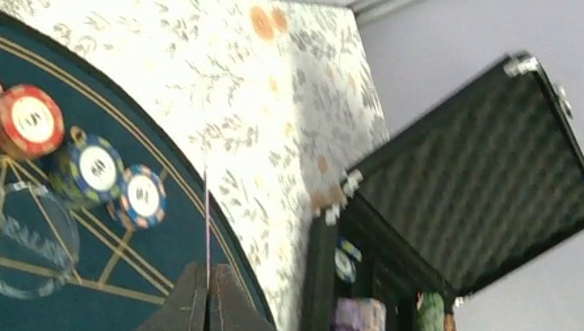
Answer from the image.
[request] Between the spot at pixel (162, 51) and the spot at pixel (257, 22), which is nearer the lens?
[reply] The spot at pixel (162, 51) sits closer.
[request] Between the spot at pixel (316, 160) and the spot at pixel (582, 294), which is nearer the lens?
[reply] The spot at pixel (316, 160) sits closer.
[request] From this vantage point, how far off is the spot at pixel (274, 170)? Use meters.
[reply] Depth: 0.544 m.
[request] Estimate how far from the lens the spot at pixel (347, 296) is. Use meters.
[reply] Looks like 0.539 m.
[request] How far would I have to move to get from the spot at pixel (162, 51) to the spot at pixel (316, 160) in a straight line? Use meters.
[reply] Looks like 0.230 m.
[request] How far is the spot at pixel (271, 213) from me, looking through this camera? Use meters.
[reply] I'd estimate 0.520 m.
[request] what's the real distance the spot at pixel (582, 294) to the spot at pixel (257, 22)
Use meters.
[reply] ~0.563 m
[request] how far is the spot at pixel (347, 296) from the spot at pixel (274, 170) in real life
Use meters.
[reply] 0.137 m
